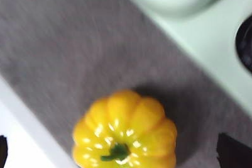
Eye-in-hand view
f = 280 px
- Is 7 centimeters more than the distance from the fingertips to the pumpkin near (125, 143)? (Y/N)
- N.
